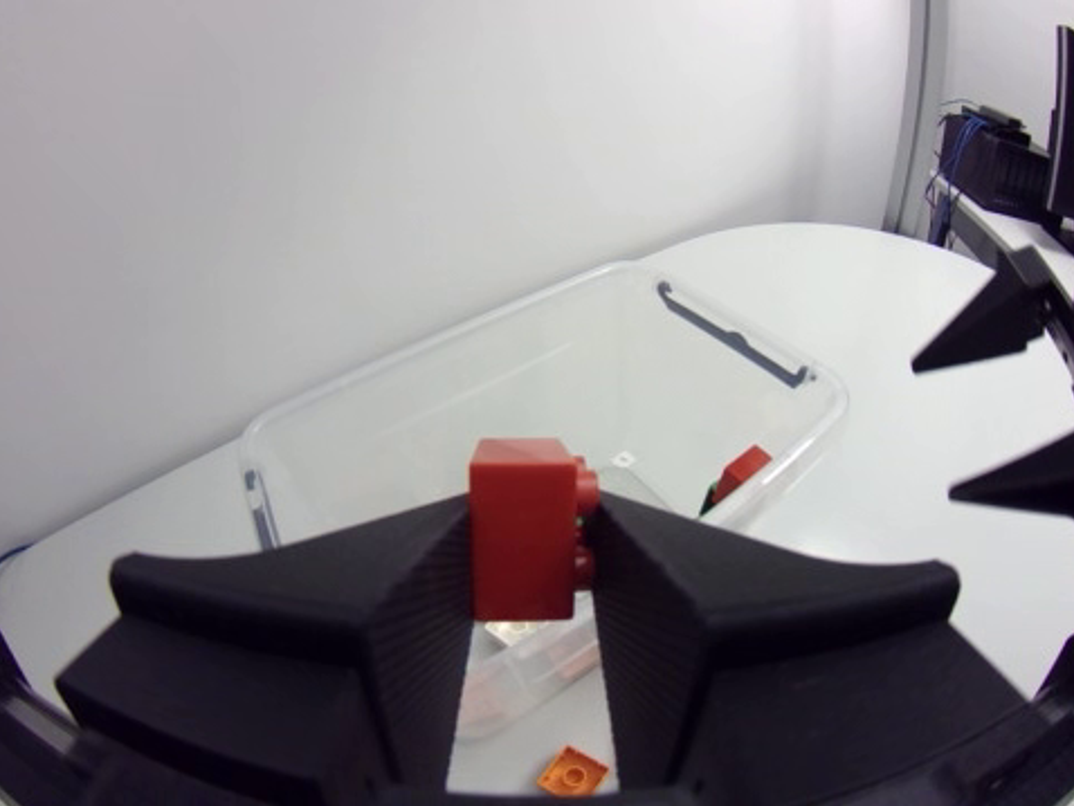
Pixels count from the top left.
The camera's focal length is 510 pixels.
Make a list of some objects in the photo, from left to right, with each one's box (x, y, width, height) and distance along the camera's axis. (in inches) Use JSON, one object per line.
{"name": "clear plastic container", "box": [240, 263, 607, 473], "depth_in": 14.6}
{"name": "orange toy brick", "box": [467, 438, 133, 184], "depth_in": 3.4}
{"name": "orange toy brick", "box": [537, 745, 72, 52], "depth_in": 8.9}

